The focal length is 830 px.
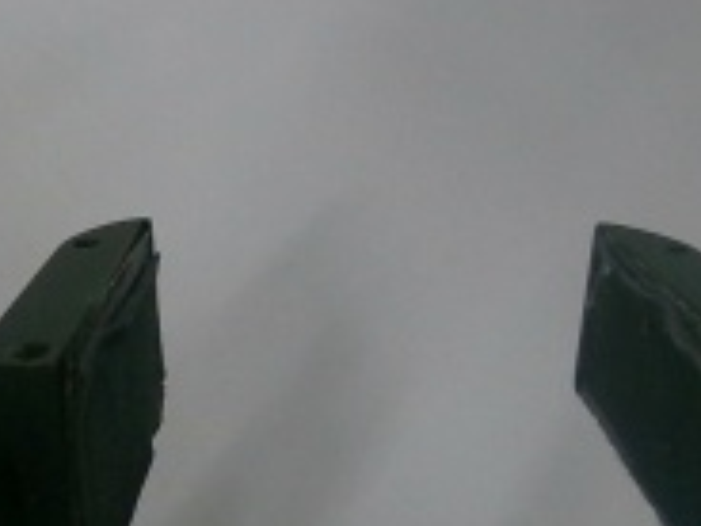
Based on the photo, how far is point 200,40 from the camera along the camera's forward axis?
0.626 ft

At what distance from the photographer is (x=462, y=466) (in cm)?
16.2

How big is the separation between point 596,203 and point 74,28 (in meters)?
0.12

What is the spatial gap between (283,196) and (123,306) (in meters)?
0.09

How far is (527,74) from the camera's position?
0.673ft

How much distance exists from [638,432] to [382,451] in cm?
7.1

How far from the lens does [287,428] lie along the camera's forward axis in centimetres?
15.9

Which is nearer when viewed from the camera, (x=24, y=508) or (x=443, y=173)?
(x=24, y=508)

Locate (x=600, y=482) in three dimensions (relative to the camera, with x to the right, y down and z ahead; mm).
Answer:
(50, 44, 167)

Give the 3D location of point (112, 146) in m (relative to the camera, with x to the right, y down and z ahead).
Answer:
(-0.051, -0.025, 0.176)

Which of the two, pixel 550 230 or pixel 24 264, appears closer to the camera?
pixel 24 264

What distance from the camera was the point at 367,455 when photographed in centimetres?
15.9

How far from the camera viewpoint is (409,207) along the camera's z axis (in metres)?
0.18

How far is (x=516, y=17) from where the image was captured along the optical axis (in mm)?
212

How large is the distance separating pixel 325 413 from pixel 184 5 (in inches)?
3.98

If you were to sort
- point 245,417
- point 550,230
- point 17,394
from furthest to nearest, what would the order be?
point 550,230 → point 245,417 → point 17,394

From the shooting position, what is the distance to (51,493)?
76 mm
